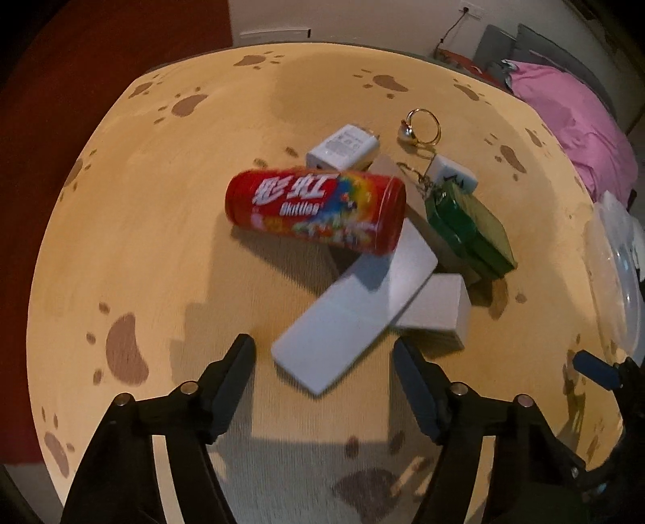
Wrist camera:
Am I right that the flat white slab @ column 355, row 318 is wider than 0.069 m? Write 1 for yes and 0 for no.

0

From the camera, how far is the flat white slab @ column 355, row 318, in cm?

11.8 cm.

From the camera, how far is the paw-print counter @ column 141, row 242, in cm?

14.1 cm.

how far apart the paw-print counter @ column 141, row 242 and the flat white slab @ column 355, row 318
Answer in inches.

6.0 in.

